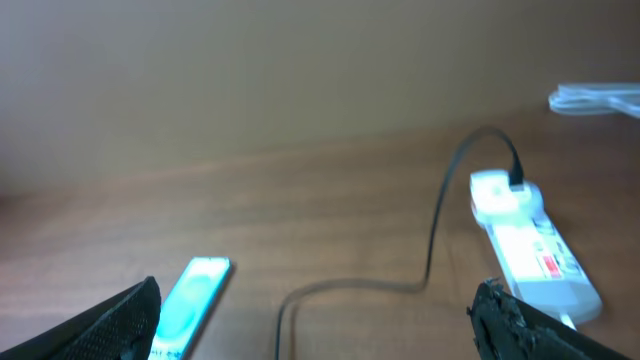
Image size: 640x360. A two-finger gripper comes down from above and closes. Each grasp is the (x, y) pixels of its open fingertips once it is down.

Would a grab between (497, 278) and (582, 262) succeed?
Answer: Yes

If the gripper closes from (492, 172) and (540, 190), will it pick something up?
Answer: Yes

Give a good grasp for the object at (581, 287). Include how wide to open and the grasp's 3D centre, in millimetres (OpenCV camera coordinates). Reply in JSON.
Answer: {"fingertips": [[489, 261], [577, 249]], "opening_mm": 90, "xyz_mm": [234, 83, 349]}

